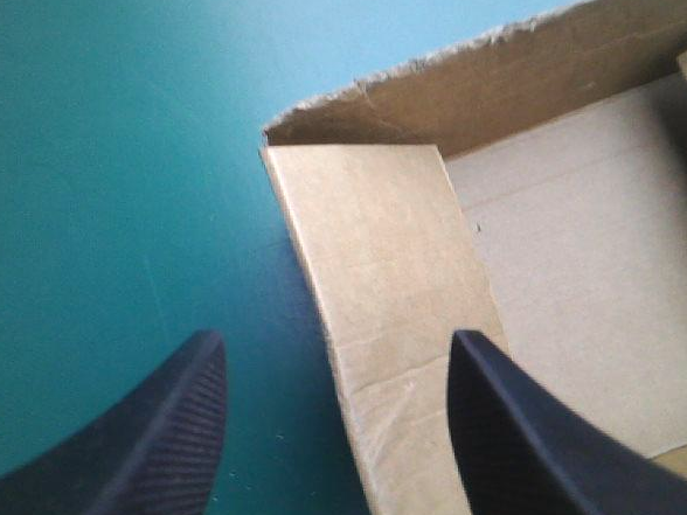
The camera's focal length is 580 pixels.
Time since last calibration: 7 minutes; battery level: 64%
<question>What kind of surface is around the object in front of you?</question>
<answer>It is a plain, smooth teal-blue surface.</answer>
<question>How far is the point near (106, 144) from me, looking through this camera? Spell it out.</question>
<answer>Three hundred thirty-two millimetres.</answer>
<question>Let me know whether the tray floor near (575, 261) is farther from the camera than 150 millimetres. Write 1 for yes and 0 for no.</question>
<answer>1</answer>
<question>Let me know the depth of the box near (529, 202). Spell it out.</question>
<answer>Three hundred twenty millimetres.</answer>
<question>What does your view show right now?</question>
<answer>Two dark, blurry gripper fingers are in front of an open brown container with a folded flap, set against a blue-green background.</answer>
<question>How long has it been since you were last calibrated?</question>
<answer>It has been 7 minutes since my last calibration.</answer>
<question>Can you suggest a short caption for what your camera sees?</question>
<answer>Open cardboard box between gripper fingers</answer>
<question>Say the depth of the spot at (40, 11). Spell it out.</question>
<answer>Three hundred forty-six millimetres.</answer>
